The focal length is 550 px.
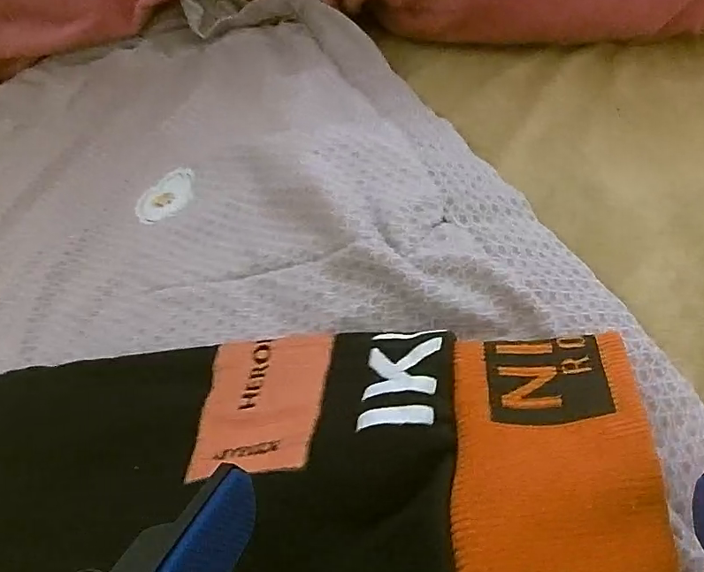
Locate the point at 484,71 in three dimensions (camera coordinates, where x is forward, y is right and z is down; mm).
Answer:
(284, 70, -123)

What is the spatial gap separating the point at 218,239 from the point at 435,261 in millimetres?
92

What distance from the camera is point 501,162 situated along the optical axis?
22.3 centimetres

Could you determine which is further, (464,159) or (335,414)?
(464,159)

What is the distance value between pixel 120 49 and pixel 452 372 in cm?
40.4

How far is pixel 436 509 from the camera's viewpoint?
0.110 m

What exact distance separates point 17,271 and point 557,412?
257 millimetres

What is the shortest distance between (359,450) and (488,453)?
31 mm

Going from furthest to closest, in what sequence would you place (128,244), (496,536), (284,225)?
(128,244) > (284,225) > (496,536)

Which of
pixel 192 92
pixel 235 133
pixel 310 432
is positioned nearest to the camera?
pixel 310 432

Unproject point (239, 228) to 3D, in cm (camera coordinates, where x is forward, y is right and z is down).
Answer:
(21.3, -4.5, -2.3)

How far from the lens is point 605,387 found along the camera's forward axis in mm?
121

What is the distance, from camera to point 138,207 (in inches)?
9.68

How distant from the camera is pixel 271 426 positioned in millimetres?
143

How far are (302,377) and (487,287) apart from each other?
0.201 feet

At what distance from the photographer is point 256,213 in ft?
0.701

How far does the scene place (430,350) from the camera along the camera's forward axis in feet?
0.468

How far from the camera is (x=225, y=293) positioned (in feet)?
0.628

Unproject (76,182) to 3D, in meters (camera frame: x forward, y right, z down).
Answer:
(0.278, -0.160, -0.059)

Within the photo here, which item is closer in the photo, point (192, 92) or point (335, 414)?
point (335, 414)

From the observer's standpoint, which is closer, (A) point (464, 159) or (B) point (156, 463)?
(B) point (156, 463)

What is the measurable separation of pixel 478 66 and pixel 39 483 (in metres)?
0.293

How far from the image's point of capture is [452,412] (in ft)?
0.417
